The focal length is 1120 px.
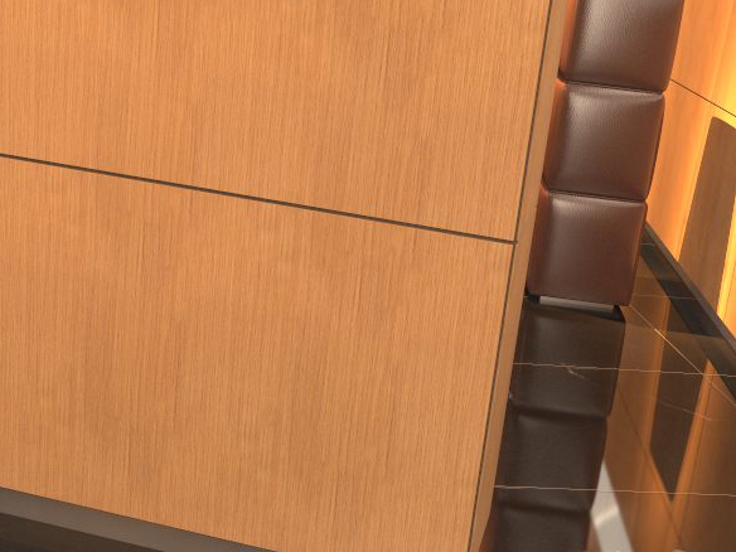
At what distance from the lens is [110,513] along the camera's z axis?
9.19ft

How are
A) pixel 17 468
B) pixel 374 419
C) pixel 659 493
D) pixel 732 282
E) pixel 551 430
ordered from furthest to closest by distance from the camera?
pixel 732 282
pixel 551 430
pixel 659 493
pixel 17 468
pixel 374 419

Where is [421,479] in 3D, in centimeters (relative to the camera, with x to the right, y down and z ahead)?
(12, 45, 251)

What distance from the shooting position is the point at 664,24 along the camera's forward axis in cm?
467

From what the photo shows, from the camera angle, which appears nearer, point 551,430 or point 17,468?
point 17,468

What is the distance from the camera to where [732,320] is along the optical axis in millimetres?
4630

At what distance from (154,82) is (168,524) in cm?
105

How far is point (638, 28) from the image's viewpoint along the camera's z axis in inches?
184

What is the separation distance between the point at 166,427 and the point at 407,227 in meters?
0.76

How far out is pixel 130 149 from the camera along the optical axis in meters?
2.47

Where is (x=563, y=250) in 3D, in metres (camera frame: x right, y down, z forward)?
(0.88, -0.12, 4.98)

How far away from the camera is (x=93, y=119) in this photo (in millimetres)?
2477

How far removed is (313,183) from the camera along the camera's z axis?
7.84ft

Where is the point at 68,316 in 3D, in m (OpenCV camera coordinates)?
(-0.70, 0.09, 2.62)

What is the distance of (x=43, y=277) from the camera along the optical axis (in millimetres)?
2611

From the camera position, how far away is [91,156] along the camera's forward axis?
98.5 inches

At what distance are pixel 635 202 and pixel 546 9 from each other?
288cm

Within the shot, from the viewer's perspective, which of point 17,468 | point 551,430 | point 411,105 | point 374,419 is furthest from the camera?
point 551,430

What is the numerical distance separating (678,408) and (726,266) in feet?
3.32

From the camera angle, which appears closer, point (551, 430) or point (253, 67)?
point (253, 67)

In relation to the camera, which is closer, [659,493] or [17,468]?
[17,468]

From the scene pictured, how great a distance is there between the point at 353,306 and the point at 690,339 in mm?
2779

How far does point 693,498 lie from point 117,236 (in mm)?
1915
